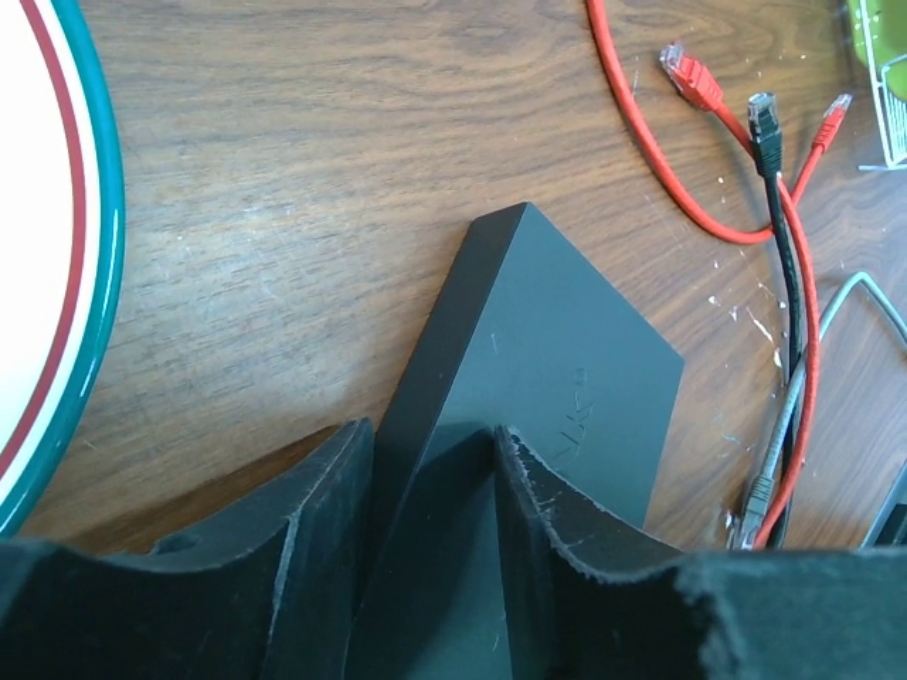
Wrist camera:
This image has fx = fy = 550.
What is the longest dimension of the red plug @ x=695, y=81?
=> ~4.0 cm.
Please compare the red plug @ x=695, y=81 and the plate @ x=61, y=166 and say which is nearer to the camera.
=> The plate.
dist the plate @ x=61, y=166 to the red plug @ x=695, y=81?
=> ~26.7 cm.
